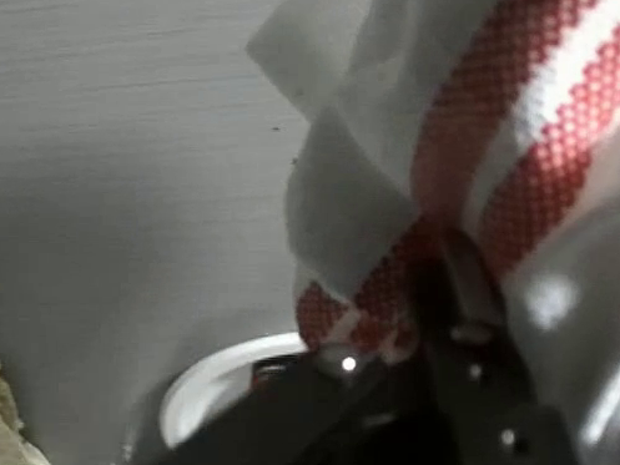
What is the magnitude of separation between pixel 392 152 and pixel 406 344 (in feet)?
0.099

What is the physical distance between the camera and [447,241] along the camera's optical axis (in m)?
0.144

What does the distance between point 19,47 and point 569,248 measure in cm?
31.9

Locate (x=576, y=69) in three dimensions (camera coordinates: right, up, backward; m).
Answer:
(0.035, 0.021, -0.118)

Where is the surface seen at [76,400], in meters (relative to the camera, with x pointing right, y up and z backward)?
(-0.139, -0.100, -0.555)

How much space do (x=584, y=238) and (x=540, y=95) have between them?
2.0cm

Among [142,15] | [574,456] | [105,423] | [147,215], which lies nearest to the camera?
[574,456]

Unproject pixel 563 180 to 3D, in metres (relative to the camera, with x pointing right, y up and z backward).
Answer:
(0.035, 0.007, -0.124)

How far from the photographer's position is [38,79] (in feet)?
1.309

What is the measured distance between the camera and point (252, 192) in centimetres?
43.5

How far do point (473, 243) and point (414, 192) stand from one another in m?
0.012

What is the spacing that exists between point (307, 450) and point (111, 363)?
442mm

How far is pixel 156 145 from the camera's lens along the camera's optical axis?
1.379ft

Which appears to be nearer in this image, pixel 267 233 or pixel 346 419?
pixel 346 419

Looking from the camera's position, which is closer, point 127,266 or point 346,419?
point 346,419

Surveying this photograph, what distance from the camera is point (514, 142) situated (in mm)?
125

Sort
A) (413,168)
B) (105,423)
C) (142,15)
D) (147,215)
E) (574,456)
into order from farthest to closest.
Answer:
(105,423), (147,215), (142,15), (413,168), (574,456)

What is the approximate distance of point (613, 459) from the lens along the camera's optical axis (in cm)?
12.4

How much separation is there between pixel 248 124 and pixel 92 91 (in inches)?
2.73

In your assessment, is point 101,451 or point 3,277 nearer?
point 3,277

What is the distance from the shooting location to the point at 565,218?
0.126 metres

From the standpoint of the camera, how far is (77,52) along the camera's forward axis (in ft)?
1.273

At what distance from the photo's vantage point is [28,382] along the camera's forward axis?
54.5 cm
